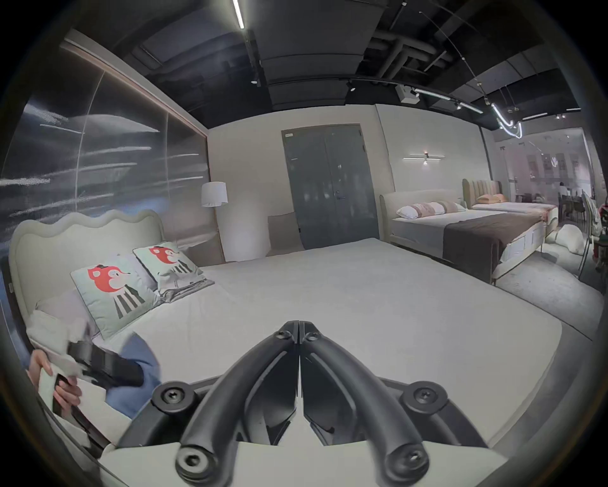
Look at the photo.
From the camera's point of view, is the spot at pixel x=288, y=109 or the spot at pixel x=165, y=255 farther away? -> The spot at pixel x=288, y=109
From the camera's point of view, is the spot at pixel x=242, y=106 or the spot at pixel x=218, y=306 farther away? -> The spot at pixel x=242, y=106
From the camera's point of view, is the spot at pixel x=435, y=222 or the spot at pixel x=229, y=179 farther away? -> The spot at pixel x=229, y=179
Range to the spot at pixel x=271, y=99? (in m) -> 2.32 m
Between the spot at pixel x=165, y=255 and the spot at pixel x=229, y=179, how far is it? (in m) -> 2.21 m
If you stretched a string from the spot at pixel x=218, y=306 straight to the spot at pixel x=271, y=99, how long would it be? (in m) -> 3.12 m
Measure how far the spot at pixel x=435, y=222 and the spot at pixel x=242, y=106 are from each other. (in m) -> 3.69 m
